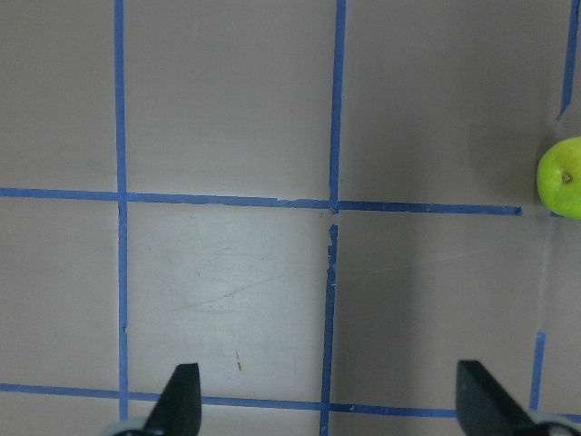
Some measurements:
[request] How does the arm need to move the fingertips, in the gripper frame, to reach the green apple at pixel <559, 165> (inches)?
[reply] 9.8 in to the right, 3.2 in up, 10.5 in forward.
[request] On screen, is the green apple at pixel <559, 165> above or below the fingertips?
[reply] Above.
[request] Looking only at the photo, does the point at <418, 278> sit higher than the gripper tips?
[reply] Yes.
